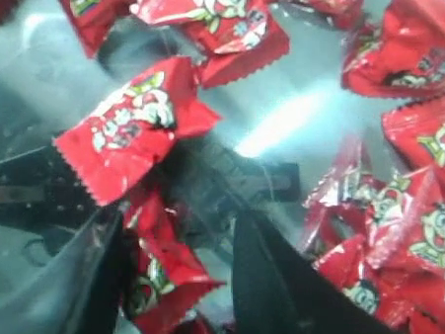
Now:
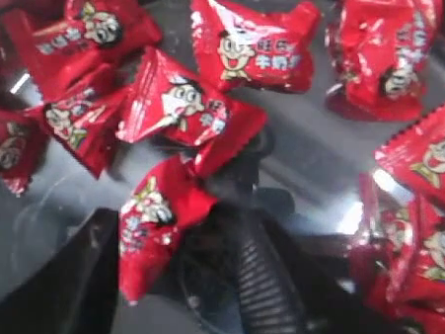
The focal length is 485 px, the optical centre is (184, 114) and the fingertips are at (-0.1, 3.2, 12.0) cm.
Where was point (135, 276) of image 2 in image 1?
[110, 176]
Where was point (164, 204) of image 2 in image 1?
[168, 106]
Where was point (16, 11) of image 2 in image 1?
out of view
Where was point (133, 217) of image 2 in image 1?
[125, 111]
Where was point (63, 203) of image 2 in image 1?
[31, 72]
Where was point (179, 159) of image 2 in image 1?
[189, 61]
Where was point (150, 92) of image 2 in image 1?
out of view
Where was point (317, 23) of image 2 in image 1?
out of view
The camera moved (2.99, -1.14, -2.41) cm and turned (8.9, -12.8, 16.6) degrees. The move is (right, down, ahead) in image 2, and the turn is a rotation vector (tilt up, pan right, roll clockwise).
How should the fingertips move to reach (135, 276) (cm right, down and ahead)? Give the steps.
Match in image 1: (110, 176)
Lens distortion: small
With the camera's turn undone = (110, 176) rotated by (-8.9, 12.8, -16.6) degrees = (250, 257)
Shift in x = 250 - 135 = 115 px
Pixels from centre = 250 - 184 = 66 px
Depth = (focal length · move right - pixels from centre · move ahead) / shift = (485 · 2.99 - 66 · (-2.41)) / 115 = (1450.15 - (-159.06)) / 115 = 1609.21 / 115 = 14.0 cm
Right of the camera = (x - centre x) · depth / focal length = (135 - 184) · 14.0 / 485 = -1.4 cm
Down from the camera = (y - centre y) · depth / focal length = (276 - 114) · 14.0 / 485 = 4.7 cm
Offset = (right, down, depth) - fingertips = (-1.4, 4.7, 14.0) - (-0.1, 3.2, 12.0) = (-1.3, 1.5, 2.0) cm
Would the fingertips close on that exact spot? no
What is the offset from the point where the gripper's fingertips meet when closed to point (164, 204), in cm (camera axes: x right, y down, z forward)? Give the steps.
Match in image 1: (168, 106)
Lens distortion: small
With the camera's turn undone = (168, 106) rotated by (-8.9, 12.8, -16.6) degrees = (286, 171)
Shift in x = 286 - 164 = 122 px
Pixels from centre = 286 - 184 = 102 px
Depth = (focal length · move right - pixels from centre · move ahead) / shift = (485 · 2.99 - 102 · (-2.41)) / 122 = (1450.15 - (-245.82)) / 122 = 1695.97 / 122 = 13.9 cm
Right of the camera = (x - centre x) · depth / focal length = (164 - 184) · 13.9 / 485 = -0.6 cm
Down from the camera = (y - centre y) · depth / focal length = (204 - 114) · 13.9 / 485 = 2.6 cm
Offset = (right, down, depth) - fingertips = (-0.6, 2.6, 13.9) - (-0.1, 3.2, 12.0) = (-0.5, -0.6, 1.9) cm
Would the fingertips close on that exact spot? no
